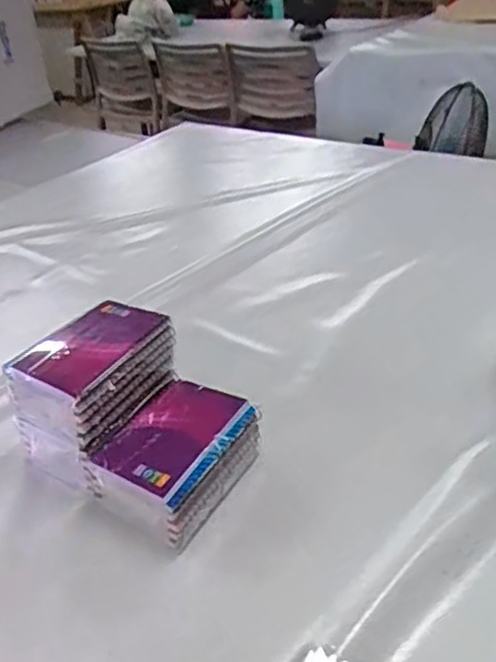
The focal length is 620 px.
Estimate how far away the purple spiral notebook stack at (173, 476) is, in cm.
54.7
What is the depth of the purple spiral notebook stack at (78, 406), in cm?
58.7
